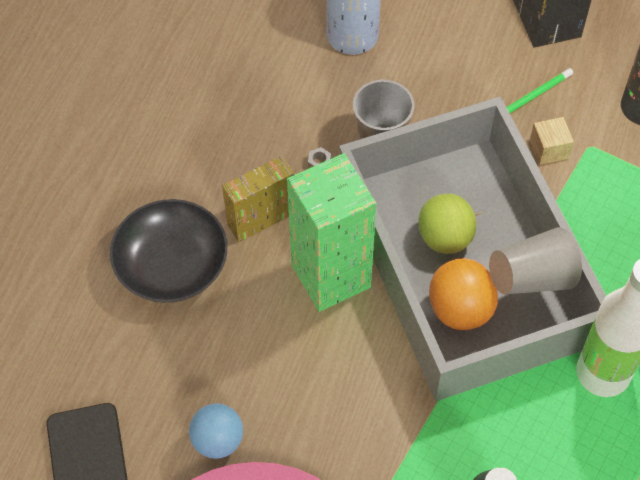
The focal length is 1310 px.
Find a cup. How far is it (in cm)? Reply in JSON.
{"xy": [537, 264], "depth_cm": 137.2}
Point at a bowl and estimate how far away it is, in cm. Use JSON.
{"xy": [168, 250], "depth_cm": 150.1}
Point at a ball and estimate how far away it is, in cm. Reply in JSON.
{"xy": [216, 430], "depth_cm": 133.8}
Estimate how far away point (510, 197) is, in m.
1.53
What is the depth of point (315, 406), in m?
1.41
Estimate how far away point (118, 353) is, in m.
1.44
